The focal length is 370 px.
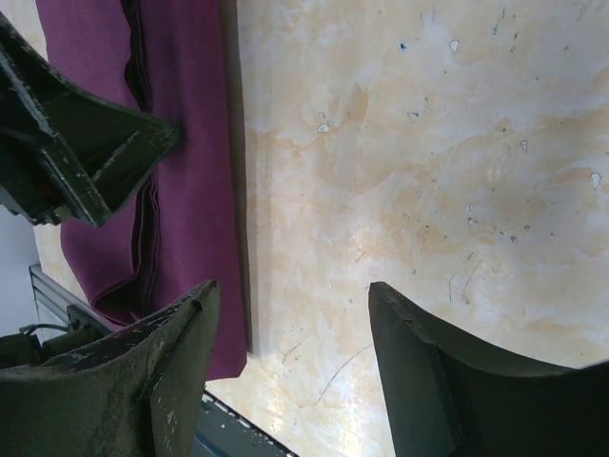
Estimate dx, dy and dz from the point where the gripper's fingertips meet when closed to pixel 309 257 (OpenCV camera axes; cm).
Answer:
(0.7, -0.3, 10.7)

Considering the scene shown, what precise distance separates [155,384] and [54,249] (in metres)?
0.66

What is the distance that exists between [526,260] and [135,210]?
9.57 inches

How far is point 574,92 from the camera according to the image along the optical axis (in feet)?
0.48

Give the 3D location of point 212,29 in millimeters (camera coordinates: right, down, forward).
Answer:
(-58, -127, 234)

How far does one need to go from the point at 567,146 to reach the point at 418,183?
6.6cm

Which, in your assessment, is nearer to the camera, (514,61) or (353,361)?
(514,61)

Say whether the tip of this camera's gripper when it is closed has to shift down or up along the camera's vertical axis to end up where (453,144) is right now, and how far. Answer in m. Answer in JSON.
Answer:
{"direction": "up", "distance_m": 0.063}

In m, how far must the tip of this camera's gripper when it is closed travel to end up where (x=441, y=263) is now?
0.09

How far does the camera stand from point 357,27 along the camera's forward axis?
0.20 metres

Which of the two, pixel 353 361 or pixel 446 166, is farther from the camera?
pixel 353 361

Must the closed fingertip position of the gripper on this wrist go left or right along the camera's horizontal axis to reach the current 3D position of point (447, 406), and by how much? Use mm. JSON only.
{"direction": "right", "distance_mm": 31}

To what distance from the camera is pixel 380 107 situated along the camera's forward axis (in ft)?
0.66

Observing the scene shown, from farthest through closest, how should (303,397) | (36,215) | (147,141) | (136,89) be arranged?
(303,397), (136,89), (147,141), (36,215)

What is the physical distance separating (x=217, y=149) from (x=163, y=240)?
0.07 metres

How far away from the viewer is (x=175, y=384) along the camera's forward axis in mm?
93

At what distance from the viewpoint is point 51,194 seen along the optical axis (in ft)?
0.61

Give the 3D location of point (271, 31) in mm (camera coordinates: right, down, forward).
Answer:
(-21, -128, 237)

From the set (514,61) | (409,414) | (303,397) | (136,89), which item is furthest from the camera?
(303,397)

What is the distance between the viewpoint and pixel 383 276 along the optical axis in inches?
8.71

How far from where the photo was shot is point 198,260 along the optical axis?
0.26m

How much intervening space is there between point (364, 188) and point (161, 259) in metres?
0.16

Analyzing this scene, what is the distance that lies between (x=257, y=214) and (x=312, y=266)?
6.0 centimetres

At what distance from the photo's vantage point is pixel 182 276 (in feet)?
0.86

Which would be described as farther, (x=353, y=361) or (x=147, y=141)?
(x=353, y=361)

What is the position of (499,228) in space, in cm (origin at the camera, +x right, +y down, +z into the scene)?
(9.2, -0.2, 17.5)

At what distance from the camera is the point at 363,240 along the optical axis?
224mm
